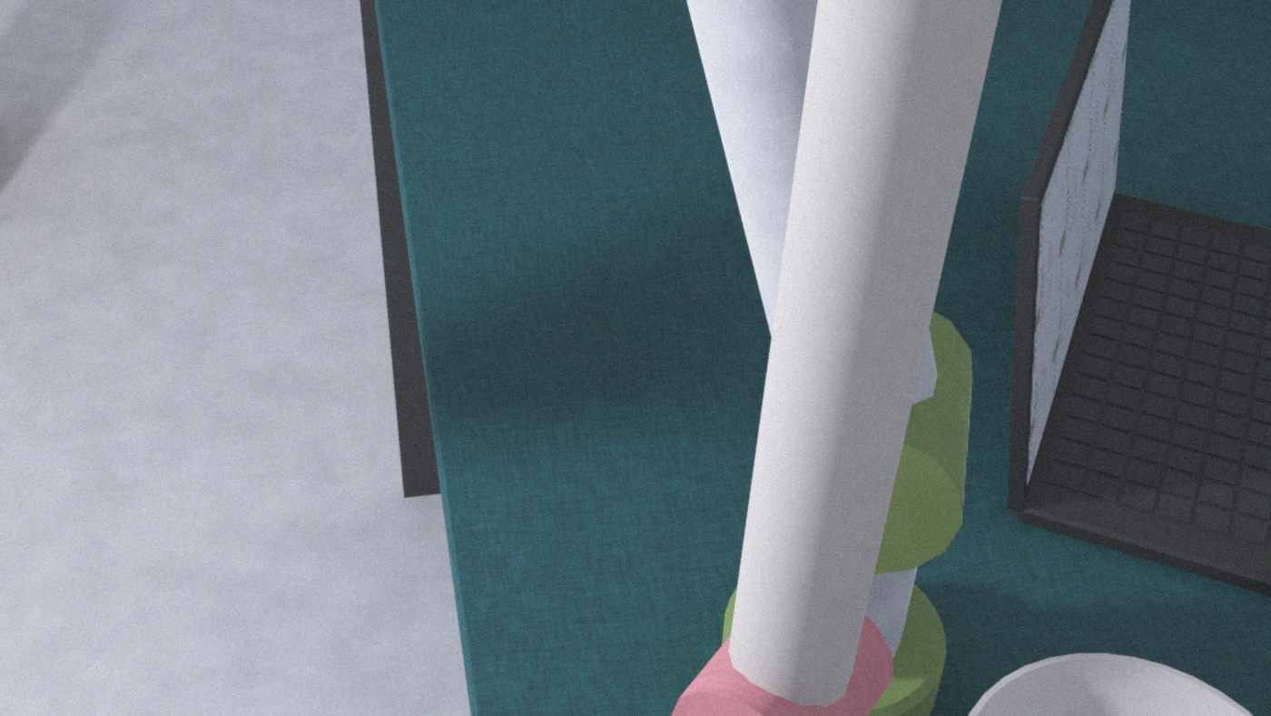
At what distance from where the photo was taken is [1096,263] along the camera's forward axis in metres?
0.98

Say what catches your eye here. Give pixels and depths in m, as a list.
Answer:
- laptop (1137, 349): 0.920 m

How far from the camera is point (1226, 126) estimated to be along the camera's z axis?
3.702 ft

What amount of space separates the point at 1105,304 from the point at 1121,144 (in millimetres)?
203

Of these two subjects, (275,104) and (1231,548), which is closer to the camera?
(1231,548)

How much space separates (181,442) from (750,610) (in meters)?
1.46

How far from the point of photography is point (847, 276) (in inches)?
15.27

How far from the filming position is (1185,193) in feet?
3.49

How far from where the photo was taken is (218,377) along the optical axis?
6.281ft

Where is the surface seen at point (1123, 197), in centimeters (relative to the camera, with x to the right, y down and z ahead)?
(31.8, -10.5, 103.7)

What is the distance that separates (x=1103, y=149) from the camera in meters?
0.93

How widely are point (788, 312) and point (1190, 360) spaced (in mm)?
579

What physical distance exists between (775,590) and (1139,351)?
519 mm

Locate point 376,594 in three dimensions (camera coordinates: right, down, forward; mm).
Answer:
(-272, 248, 1669)

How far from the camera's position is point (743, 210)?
0.57 m

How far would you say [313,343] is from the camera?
6.456 feet

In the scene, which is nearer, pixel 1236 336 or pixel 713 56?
pixel 713 56
